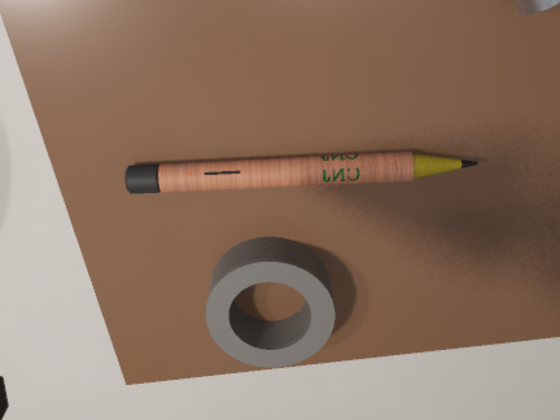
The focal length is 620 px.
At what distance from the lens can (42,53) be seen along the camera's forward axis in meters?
0.214

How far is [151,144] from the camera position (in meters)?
0.229

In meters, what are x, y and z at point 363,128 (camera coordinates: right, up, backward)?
(0.030, 0.029, -0.228)

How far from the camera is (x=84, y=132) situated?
0.745ft

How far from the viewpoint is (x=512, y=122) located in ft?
0.748

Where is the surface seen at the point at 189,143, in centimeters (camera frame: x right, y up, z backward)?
(-3.4, 2.5, -23.0)

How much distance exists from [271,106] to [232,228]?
52 mm

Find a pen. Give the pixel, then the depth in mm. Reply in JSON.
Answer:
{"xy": [287, 171], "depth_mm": 224}

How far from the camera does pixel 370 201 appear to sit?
24.1 centimetres

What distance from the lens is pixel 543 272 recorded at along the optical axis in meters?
0.256

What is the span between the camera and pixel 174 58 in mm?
215

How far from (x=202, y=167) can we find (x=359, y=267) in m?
0.077

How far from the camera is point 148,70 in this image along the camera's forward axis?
0.712 ft

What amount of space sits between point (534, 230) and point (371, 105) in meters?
0.082
